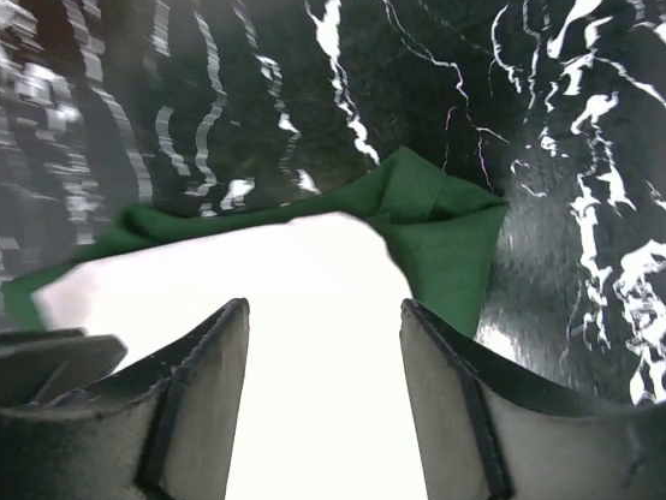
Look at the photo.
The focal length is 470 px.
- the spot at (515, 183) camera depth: 23.8 centimeters.
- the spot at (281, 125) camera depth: 26.2 centimeters.
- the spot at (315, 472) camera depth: 28.8 centimeters.
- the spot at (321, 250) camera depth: 25.5 centimeters.
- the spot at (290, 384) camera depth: 28.1 centimeters.
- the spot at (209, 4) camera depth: 25.8 centimeters.
